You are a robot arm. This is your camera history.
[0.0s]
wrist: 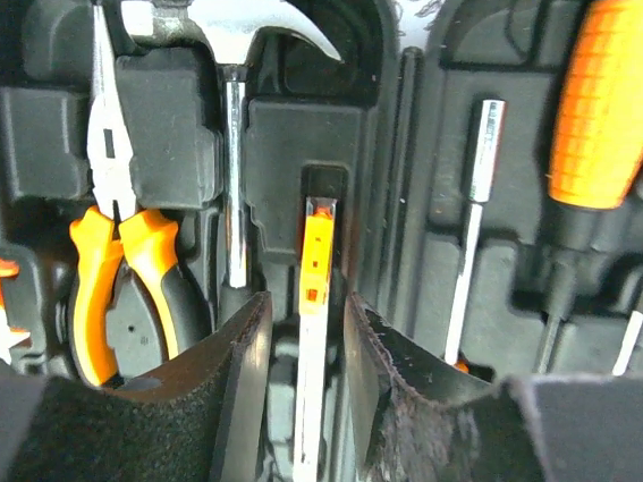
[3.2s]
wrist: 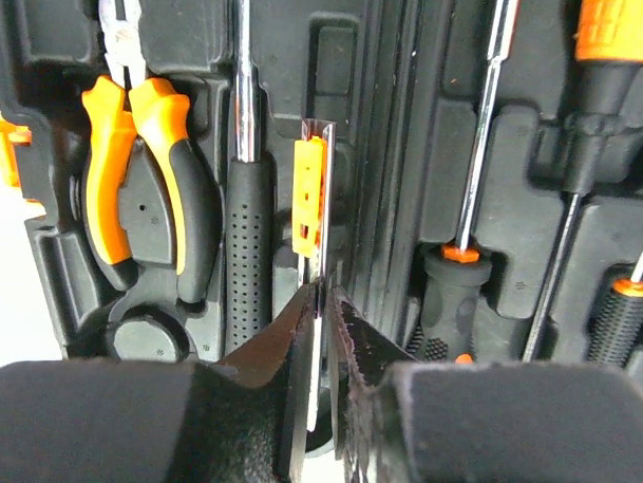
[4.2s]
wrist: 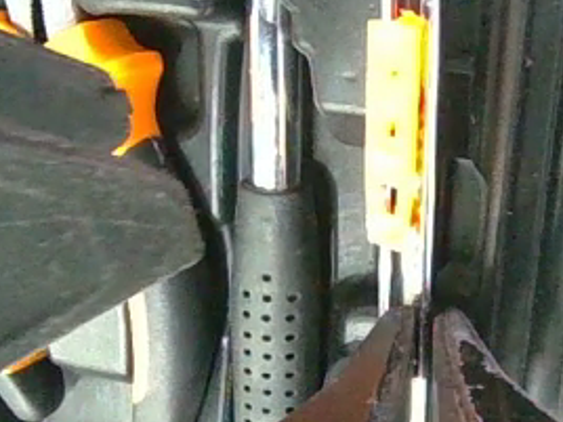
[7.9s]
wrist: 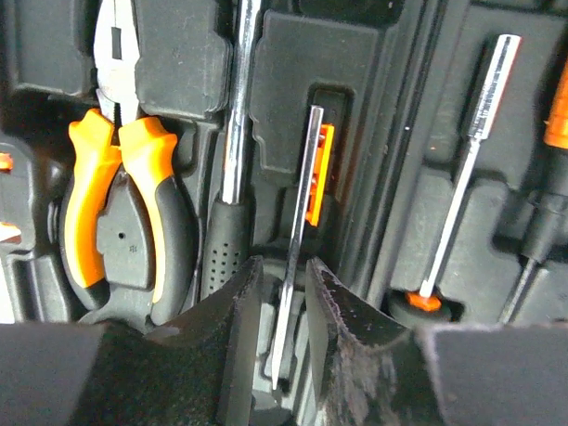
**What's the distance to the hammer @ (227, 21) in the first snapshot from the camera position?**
13.6 centimetres

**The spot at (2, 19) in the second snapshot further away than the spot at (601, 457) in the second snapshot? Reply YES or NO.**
YES

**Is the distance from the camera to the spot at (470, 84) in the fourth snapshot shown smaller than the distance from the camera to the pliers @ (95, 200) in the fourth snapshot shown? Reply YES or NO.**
YES

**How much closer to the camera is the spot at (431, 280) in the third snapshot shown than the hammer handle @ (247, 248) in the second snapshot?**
3.0 centimetres

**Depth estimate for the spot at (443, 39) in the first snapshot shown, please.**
12.8 centimetres

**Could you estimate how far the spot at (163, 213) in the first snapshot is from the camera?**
17.4 centimetres

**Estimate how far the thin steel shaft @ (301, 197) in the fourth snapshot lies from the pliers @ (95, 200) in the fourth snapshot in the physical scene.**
8.6 centimetres

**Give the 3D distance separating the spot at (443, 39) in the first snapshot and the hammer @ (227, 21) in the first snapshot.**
6.5 centimetres

